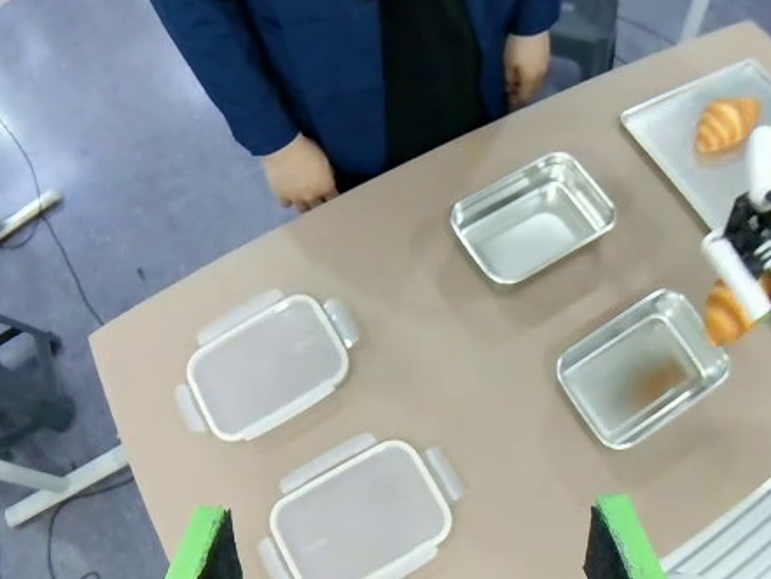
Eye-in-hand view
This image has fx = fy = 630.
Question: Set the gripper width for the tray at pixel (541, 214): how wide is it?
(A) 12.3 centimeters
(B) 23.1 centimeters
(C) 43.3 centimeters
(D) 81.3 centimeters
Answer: A

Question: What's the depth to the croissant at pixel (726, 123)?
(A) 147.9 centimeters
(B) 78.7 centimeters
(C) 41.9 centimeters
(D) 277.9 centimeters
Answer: B

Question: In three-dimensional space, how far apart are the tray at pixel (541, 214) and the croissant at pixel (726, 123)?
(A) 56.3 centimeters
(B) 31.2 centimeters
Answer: B

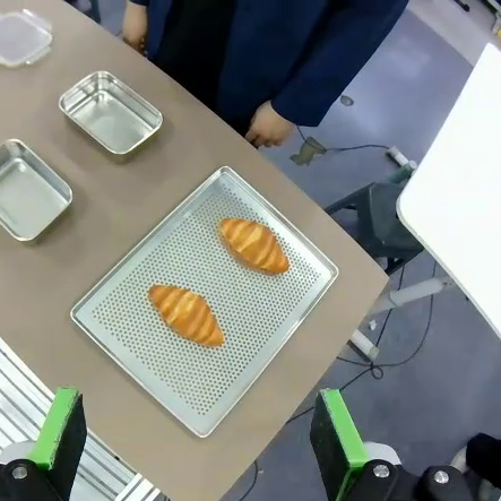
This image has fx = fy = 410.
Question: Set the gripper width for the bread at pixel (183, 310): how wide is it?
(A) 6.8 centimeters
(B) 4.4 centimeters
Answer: A

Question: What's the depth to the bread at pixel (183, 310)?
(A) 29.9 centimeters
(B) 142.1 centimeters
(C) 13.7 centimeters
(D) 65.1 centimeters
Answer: D

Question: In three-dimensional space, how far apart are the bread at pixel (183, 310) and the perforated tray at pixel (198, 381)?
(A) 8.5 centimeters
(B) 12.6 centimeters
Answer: B

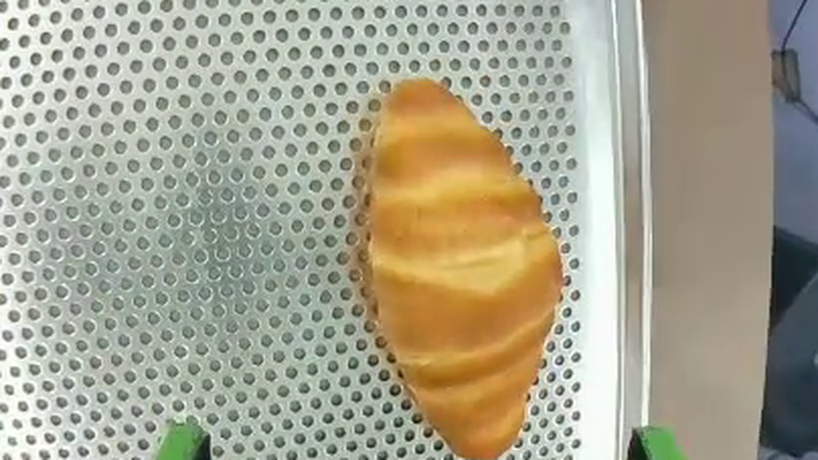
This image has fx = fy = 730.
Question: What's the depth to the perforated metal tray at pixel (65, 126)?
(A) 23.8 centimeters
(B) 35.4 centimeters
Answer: A

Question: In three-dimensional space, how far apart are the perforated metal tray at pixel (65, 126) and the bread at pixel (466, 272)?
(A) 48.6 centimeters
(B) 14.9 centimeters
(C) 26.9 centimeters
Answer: B

